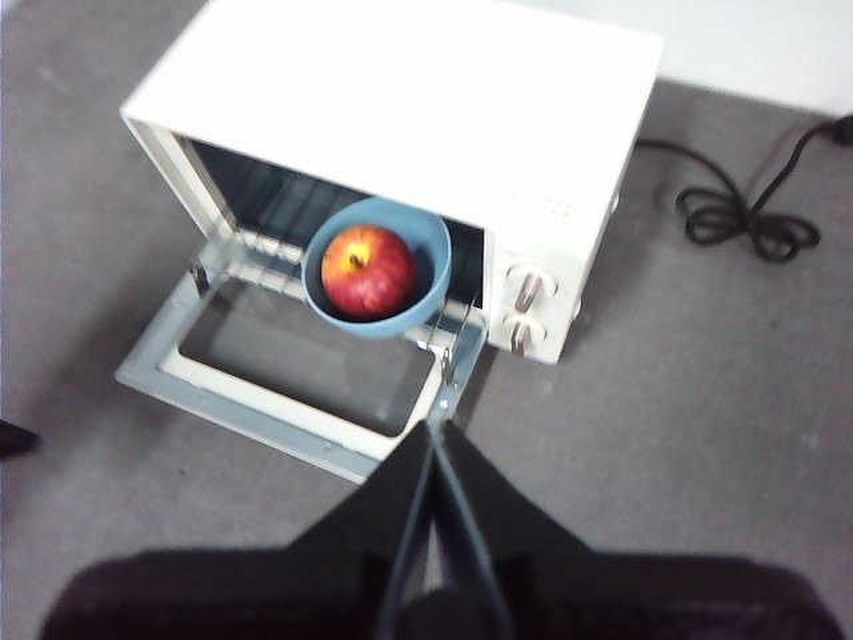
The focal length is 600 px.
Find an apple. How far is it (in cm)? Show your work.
Pixel: (368, 263)
Opposite edges: (321, 272), (415, 272)
Apparent span = 415 − 321 = 94 px
Real span ≈ 7.1 cm
Depth = focal length × real span ÷ apparent span = 600 × 7.1 ÷ 94 = 45.3 cm
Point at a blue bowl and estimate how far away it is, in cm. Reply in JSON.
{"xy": [421, 230], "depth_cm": 48.7}
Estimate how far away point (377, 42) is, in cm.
47.3
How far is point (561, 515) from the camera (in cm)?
50.0
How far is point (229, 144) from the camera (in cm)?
43.2
